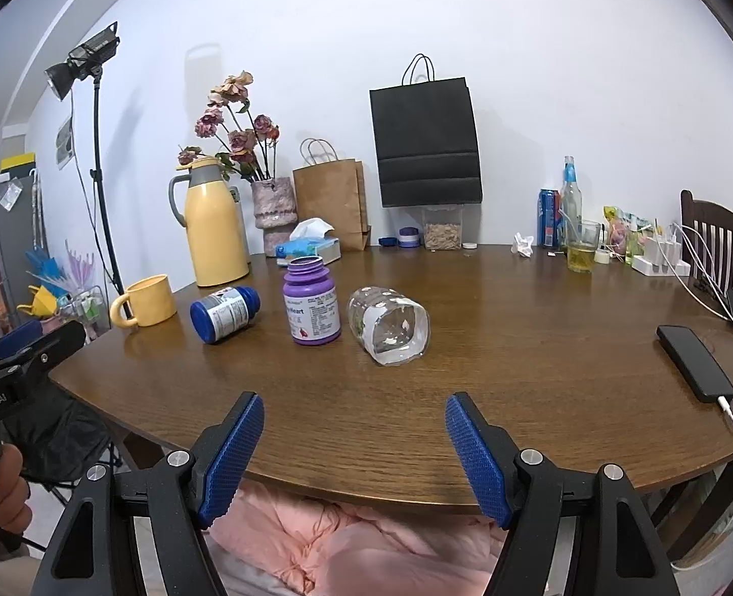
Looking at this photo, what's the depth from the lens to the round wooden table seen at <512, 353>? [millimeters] Maybe 313 millimeters.
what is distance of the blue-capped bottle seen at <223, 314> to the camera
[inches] The camera is 15.4 inches from the blue-capped bottle seen at <223, 314>.
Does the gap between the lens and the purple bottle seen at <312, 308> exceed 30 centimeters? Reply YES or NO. YES
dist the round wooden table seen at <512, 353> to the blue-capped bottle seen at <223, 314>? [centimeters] About 36.4 centimeters, straight-line.
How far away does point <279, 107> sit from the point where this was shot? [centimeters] Approximately 84.3 centimeters.
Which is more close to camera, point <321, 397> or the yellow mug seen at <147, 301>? Point <321, 397>, by the look of it.
